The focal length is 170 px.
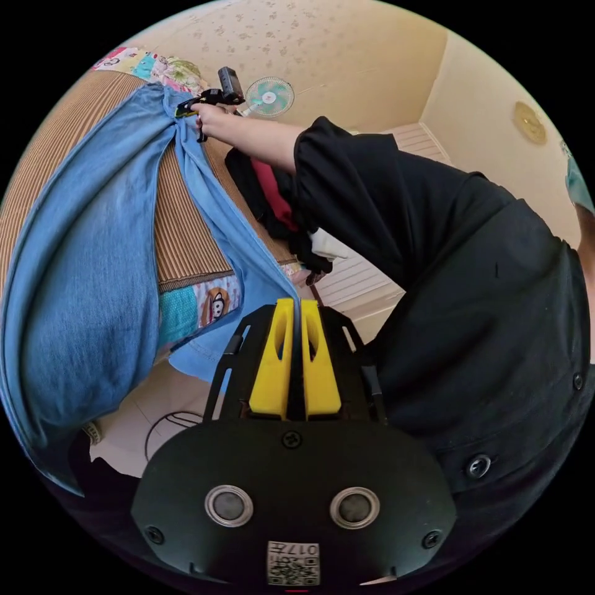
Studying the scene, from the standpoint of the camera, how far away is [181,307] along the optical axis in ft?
0.771

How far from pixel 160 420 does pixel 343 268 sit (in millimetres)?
2776

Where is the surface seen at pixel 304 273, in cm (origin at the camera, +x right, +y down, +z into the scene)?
(2.1, -15.1, 82.5)

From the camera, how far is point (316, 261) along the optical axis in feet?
2.587

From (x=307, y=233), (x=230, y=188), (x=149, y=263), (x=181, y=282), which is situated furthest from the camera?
(x=307, y=233)

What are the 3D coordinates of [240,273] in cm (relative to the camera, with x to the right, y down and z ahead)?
(-13.2, -7.0, 37.3)

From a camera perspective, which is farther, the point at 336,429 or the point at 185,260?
the point at 185,260

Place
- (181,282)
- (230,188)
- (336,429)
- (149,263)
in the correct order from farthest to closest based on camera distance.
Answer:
(230,188)
(181,282)
(149,263)
(336,429)

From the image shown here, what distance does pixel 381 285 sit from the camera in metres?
2.546

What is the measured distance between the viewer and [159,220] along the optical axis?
8.67 inches

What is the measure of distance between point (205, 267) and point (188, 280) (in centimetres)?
5.4

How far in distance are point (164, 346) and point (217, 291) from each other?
0.459 ft

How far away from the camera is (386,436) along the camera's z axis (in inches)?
1.75

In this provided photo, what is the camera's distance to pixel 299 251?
72.1cm

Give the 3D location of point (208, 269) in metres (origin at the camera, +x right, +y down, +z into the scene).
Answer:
(-0.169, -0.064, 0.297)

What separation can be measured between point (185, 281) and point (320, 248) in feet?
1.914

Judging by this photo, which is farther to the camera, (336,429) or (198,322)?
(198,322)

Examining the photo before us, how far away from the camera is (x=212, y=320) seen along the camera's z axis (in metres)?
0.314

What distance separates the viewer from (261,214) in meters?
0.555

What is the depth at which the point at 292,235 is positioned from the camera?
0.700 metres

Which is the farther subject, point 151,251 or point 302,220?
point 302,220

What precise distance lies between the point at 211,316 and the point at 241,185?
488 mm

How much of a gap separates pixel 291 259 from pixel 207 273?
45.8 centimetres
